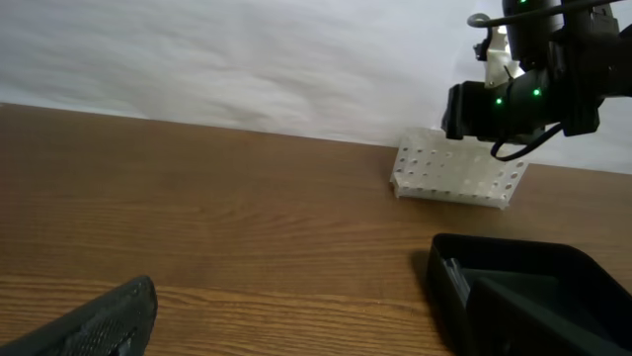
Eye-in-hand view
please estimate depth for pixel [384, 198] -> About 47.9cm
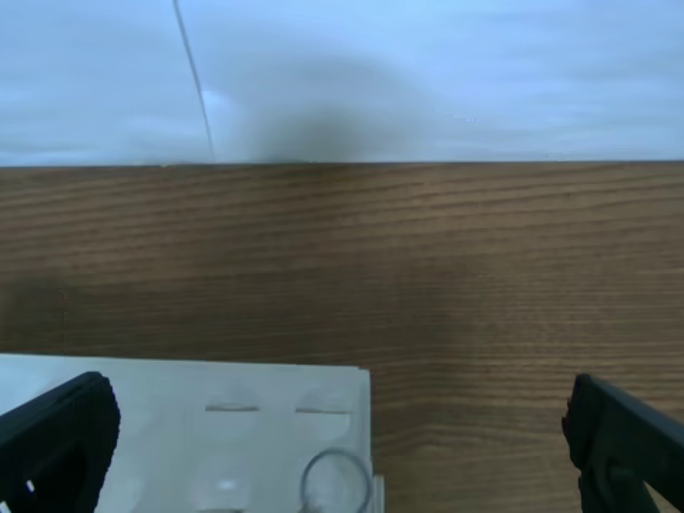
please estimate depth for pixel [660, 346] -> About 26.5cm
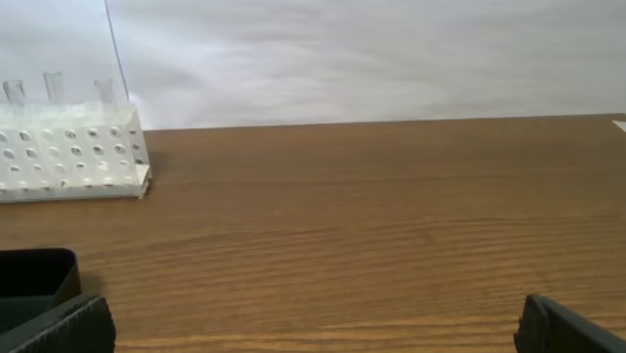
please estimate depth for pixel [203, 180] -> About 48.9cm
